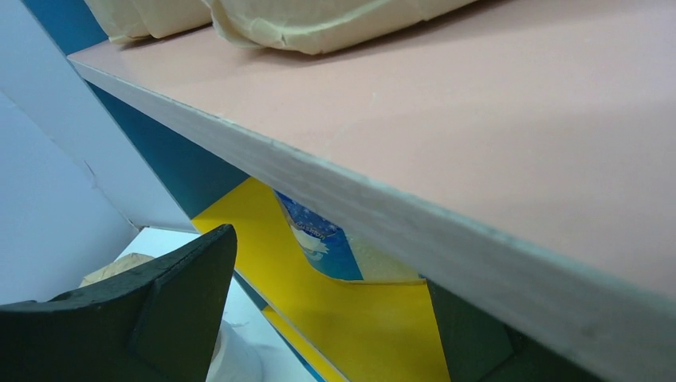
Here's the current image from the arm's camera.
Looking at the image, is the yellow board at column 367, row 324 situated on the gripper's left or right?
Hmm, right.
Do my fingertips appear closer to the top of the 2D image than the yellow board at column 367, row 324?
Yes.
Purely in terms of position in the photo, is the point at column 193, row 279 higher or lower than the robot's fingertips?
In the photo, the point at column 193, row 279 appears lower than the robot's fingertips.
